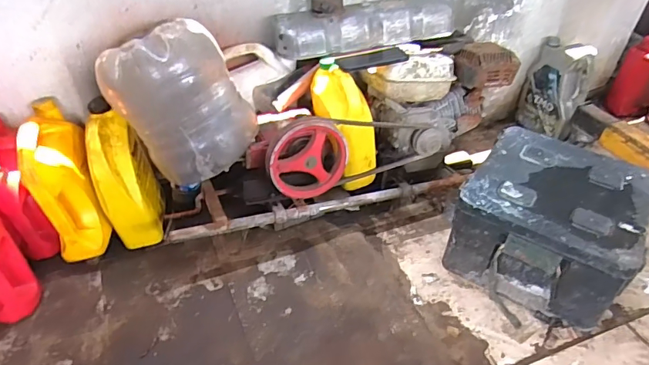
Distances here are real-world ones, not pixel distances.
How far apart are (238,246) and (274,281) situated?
119 mm

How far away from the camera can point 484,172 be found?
103.6 centimetres

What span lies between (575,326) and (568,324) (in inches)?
0.58

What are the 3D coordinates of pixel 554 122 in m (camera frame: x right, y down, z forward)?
(0.768, -0.199, 1.473)

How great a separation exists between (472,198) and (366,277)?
302 mm

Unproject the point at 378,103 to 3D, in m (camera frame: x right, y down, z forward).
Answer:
(0.147, -0.210, 1.204)

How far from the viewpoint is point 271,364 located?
0.88 m

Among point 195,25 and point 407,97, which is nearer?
point 195,25

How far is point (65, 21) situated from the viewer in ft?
3.16

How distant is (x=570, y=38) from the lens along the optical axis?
1515 millimetres

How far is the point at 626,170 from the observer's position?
1.05 m

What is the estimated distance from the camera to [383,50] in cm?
113.9

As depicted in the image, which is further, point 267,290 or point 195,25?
point 267,290

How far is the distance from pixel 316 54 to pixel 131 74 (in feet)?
1.43

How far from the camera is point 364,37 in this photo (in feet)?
3.65

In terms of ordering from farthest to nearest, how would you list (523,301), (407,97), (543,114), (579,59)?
(543,114) → (579,59) → (407,97) → (523,301)

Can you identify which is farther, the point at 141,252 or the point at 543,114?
the point at 543,114

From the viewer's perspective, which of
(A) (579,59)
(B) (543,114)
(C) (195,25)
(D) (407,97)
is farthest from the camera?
(B) (543,114)

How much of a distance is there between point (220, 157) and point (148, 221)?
0.27m

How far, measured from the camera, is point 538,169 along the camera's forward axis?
1049 millimetres

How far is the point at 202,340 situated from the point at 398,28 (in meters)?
0.85

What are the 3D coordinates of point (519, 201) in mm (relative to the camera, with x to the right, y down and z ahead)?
(426, 41, 955)

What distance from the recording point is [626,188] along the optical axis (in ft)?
3.29
